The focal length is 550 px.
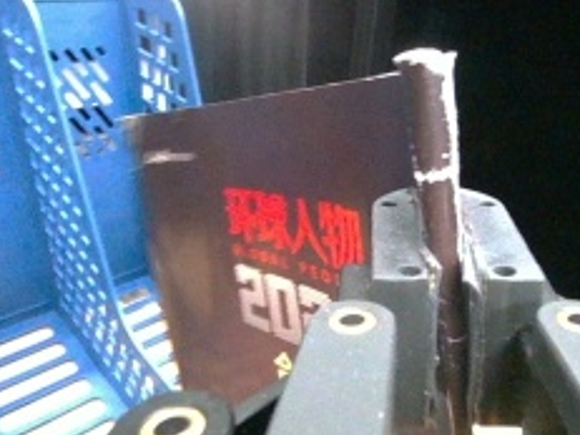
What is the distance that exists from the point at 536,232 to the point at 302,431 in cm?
147.2

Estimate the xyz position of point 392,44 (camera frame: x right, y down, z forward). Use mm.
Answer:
(293, -492, 1511)

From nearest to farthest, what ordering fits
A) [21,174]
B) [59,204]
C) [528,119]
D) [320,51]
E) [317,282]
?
[317,282] < [59,204] < [21,174] < [528,119] < [320,51]

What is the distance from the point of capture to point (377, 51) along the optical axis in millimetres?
1482

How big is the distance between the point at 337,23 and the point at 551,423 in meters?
1.49

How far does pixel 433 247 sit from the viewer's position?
0.282 feet

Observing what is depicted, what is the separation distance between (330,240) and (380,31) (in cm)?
141.4

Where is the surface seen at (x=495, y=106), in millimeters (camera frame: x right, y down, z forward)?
(543, -293, 1370)

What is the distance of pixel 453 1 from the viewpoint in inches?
54.75

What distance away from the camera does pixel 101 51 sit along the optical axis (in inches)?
16.79

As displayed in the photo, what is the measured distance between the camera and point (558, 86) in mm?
1210

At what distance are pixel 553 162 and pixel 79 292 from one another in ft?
3.88

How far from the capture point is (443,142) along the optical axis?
0.08 metres

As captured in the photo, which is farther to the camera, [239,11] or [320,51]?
[239,11]

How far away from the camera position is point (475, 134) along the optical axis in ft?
4.74

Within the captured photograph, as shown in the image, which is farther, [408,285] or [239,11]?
[239,11]

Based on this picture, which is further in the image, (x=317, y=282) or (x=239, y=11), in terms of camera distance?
(x=239, y=11)

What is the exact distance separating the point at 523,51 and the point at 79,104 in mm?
1149

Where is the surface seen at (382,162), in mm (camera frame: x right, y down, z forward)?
(25, -15, 142)

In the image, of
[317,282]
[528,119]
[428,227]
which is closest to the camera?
[428,227]

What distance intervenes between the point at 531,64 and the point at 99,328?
1.20 metres

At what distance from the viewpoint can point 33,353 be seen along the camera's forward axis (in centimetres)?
46.3

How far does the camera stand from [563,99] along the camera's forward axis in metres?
1.21
